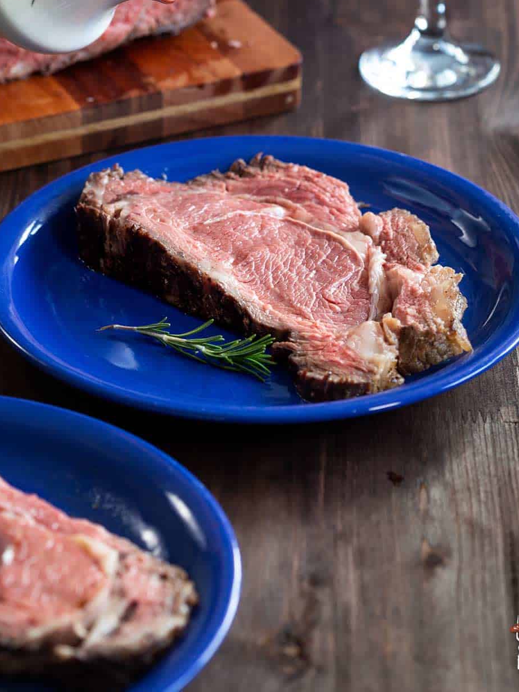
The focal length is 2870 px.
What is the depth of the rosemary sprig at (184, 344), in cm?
110.8
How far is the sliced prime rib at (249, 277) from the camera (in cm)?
114.6
